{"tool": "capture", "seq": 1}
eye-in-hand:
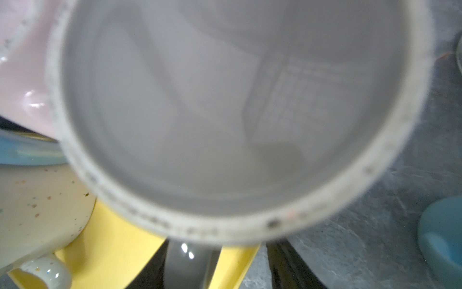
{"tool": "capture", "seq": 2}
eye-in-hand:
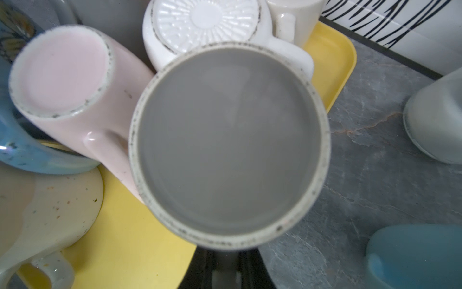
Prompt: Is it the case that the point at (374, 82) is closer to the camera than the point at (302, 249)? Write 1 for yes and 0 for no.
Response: 0

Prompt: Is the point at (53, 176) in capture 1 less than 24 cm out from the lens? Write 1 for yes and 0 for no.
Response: 1

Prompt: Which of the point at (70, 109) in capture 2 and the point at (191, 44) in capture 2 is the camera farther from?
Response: point at (191, 44) in capture 2

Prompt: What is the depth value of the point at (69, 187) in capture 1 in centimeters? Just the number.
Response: 12.6

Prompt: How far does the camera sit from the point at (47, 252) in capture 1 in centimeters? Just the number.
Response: 12.2

